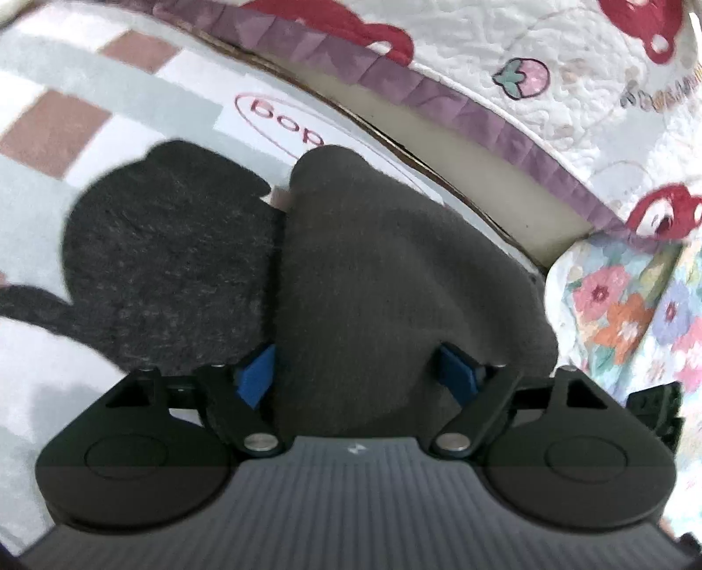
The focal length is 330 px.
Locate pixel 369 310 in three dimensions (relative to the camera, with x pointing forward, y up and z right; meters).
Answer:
(0.140, -0.015, 0.006)

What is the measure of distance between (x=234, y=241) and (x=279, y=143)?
11.3cm

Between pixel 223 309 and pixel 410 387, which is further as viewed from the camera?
pixel 223 309

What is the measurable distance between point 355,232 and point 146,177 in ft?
0.429

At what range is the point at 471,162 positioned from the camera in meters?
0.419

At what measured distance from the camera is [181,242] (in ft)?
0.543

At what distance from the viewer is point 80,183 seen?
0.133 meters

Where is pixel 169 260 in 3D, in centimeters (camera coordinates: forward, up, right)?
(15.6, 0.7, -9.9)

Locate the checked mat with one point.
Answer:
[53,123]

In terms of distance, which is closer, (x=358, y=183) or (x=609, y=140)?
(x=358, y=183)

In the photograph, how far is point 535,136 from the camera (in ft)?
1.190

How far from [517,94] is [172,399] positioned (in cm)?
43.4

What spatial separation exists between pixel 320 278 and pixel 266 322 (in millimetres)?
53

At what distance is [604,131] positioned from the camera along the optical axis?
13.47 inches

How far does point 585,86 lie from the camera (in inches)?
11.75

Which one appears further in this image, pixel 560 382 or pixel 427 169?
pixel 427 169

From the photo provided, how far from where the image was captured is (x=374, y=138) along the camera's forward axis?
371 mm

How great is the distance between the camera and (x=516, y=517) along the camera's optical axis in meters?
0.037
